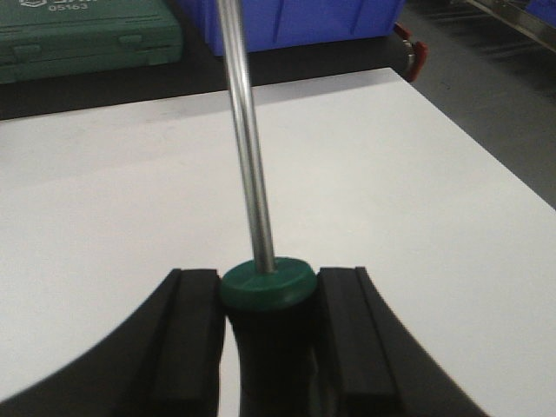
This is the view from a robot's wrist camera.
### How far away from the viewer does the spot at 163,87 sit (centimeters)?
78.0 centimeters

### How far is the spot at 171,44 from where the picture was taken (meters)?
0.762 meters

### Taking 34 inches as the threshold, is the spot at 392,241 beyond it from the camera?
no

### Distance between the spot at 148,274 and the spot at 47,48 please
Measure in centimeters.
40.7 centimeters

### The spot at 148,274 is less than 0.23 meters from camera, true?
no

